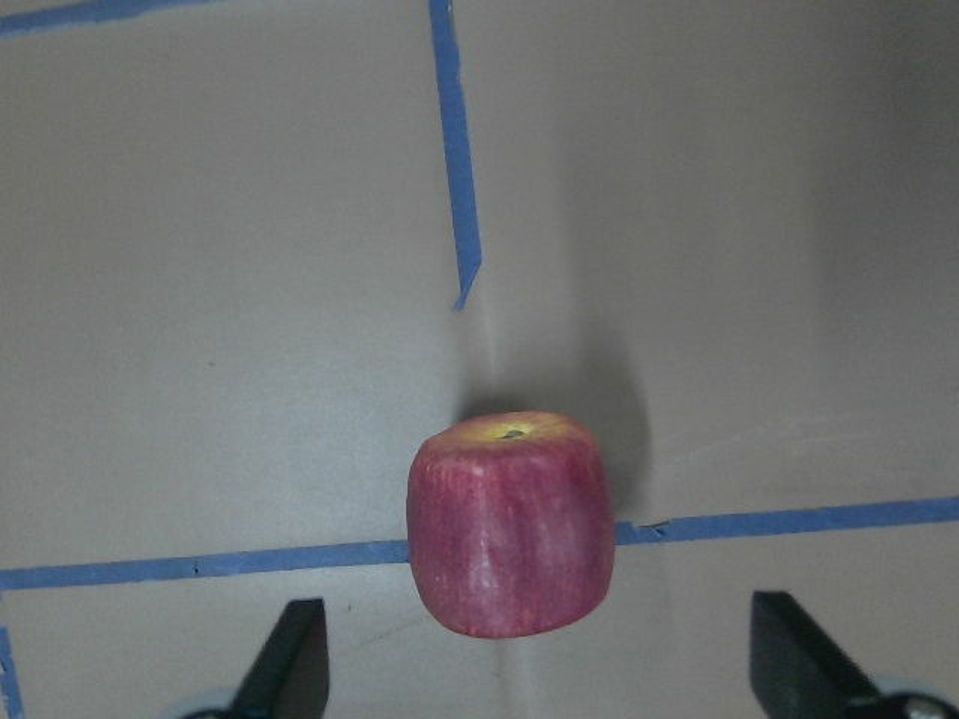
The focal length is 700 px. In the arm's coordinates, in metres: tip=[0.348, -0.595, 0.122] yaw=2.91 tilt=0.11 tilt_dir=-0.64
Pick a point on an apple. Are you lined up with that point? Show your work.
Apple: at (511, 532)
Where the gripper would land: (540, 520)
Offset right in the image ≈ -0.009 m
Offset up in the image ≈ -0.004 m
Image right, in the arm's axes = (cos(yaw), sin(yaw)) = (cos(2.91), sin(2.91)) = (-0.973, 0.230)
Image up, in the arm's axes = (-sin(yaw), cos(yaw)) = (-0.230, -0.973)
Move = offset right × image right + offset up × image up = -0.009 × (-0.973, 0.230) + (-0.004) × (-0.230, -0.973) = (0.010, 0.002) m
Target = tip + move = (0.348, -0.595) + (0.010, 0.002) = (0.358, -0.593) m
Distance to move = √(0.010² + 0.002²) = 0.010 m
Lined up (within 0.02 m)? 0.010 < 0.02, so yes
